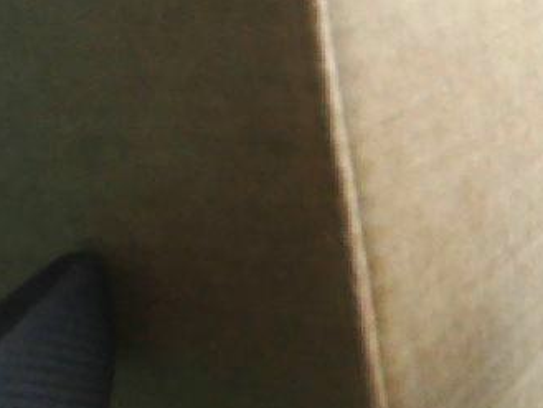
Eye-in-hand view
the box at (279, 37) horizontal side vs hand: left
